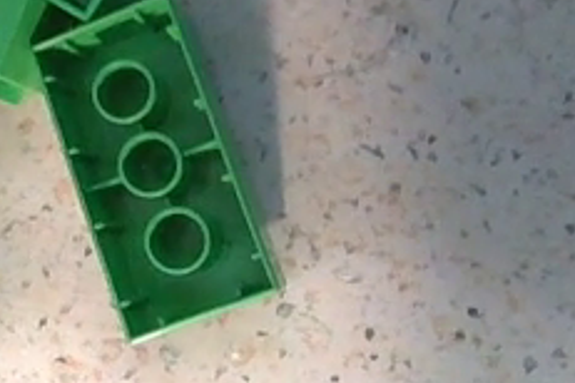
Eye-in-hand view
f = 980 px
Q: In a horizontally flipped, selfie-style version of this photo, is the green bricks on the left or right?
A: right
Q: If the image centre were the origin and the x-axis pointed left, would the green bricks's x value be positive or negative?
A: positive
